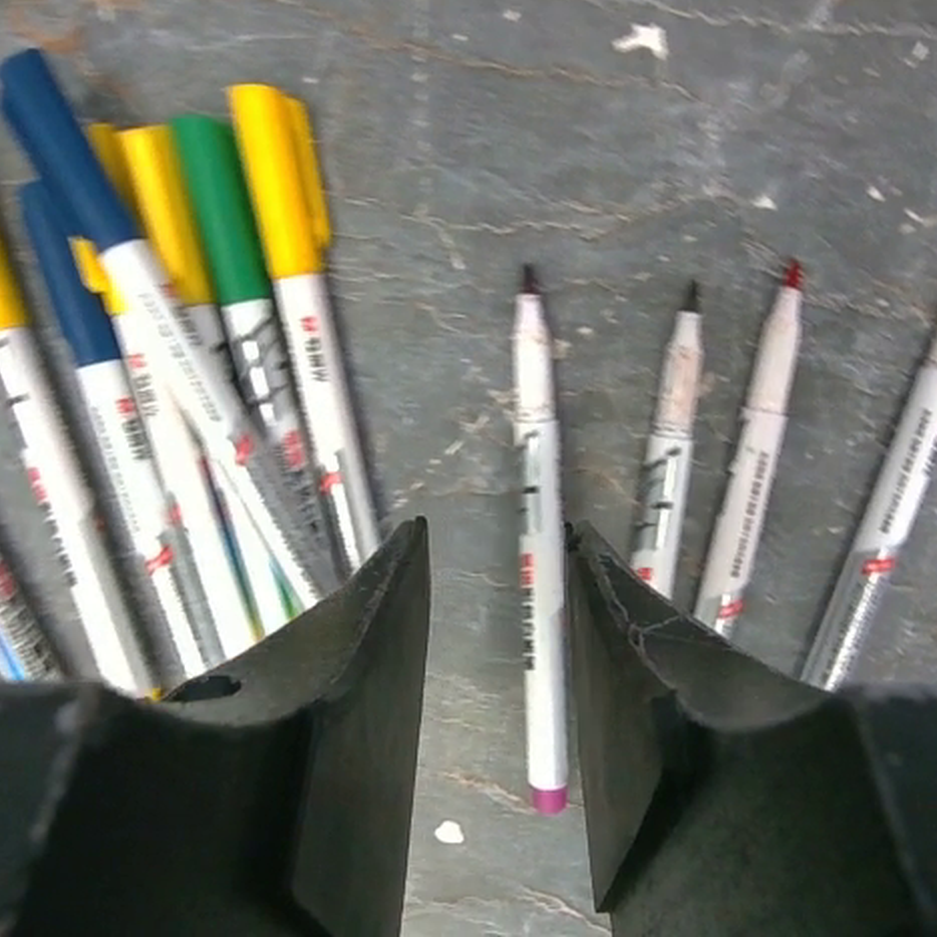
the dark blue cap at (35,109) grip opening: 1.2 centimetres
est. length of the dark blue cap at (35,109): 4.1 centimetres
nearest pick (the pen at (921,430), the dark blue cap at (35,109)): the dark blue cap
